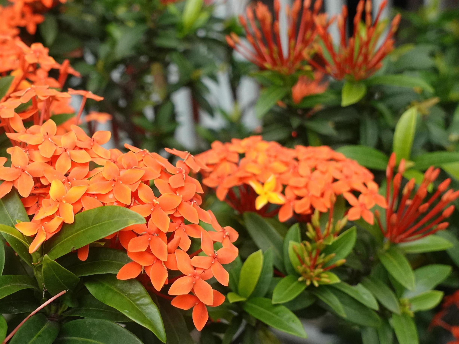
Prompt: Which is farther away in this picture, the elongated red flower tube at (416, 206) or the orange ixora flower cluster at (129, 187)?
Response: Between the elongated red flower tube at (416, 206) and the orange ixora flower cluster at (129, 187), the one lying at greater depth is the elongated red flower tube.

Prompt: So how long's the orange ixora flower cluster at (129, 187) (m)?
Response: The length of the orange ixora flower cluster at (129, 187) is about 0.102 metres.

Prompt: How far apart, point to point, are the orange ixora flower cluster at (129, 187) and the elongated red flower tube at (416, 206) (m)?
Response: The elongated red flower tube at (416, 206) lies at a distance from the orange ixora flower cluster at (129, 187) of about 0.143 metres.

